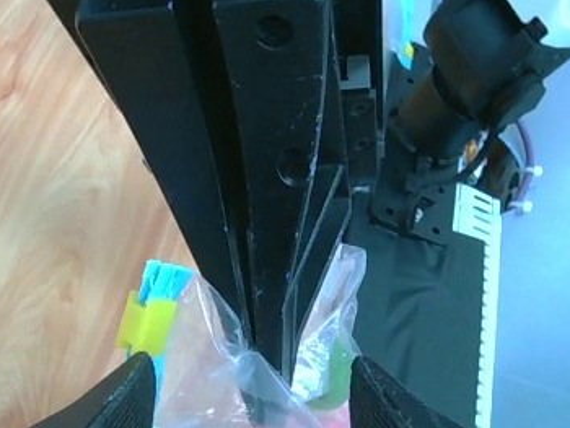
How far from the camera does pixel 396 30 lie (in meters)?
0.575

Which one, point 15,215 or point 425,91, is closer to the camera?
point 15,215

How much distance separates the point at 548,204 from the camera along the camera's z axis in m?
0.569

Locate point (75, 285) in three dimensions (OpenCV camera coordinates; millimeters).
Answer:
(-127, 43, 379)

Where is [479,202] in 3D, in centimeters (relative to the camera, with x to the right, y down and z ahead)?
(16.1, -0.8, 53.9)

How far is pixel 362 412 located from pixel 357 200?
36.9 cm

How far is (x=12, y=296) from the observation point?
36.1 cm

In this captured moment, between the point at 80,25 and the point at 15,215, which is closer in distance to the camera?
the point at 80,25

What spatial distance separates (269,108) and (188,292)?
4.8cm

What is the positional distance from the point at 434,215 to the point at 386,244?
50mm

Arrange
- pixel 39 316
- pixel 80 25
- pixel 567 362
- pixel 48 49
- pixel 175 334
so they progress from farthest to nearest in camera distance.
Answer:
pixel 567 362 > pixel 48 49 > pixel 39 316 > pixel 175 334 > pixel 80 25

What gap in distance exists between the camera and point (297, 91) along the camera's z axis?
5.39 inches

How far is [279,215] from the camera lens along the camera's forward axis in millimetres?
155

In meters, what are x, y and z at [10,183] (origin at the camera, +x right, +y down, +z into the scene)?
(-0.172, -0.019, 0.395)

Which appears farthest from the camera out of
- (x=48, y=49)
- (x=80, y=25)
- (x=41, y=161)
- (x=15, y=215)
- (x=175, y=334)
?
(x=48, y=49)

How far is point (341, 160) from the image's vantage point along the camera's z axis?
187 millimetres

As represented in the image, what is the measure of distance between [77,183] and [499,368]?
325mm

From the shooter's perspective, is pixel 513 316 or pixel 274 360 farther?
pixel 513 316

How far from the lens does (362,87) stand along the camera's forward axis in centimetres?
17.1

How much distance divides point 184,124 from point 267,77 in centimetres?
2.2

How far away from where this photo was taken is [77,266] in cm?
38.5

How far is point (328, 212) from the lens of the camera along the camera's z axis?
20.4 cm
